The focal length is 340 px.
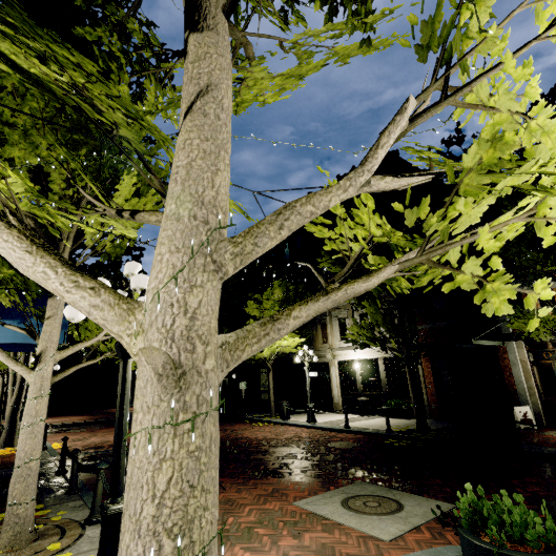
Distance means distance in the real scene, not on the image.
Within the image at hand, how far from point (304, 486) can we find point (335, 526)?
2.12 meters

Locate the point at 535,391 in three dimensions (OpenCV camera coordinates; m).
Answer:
(9.76, 4.32, 13.57)

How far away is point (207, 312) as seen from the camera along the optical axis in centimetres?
126

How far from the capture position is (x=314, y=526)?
17.8 ft

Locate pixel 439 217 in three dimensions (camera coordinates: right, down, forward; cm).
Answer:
(80, -30, 172)

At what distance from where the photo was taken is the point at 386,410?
1314 centimetres

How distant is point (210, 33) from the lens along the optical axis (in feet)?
5.77

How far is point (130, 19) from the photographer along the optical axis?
180 inches

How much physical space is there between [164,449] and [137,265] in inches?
147

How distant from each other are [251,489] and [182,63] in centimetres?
780

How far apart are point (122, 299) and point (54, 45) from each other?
236cm

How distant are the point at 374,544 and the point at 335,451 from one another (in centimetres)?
621

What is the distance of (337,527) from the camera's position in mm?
5383

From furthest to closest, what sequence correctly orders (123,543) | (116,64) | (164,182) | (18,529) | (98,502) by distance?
(164,182) > (98,502) > (18,529) > (116,64) > (123,543)

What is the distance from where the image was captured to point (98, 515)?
530 cm

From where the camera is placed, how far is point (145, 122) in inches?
107

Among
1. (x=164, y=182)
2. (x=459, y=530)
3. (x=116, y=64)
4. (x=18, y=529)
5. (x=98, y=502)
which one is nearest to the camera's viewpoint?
(x=459, y=530)

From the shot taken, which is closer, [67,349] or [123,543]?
[123,543]

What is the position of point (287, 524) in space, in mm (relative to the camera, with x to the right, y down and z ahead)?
(133, 3974, 5480)

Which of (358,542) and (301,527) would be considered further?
(301,527)

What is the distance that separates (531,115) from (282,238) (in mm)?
1307

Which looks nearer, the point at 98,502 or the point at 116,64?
the point at 116,64

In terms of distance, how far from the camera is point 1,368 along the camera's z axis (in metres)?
20.0
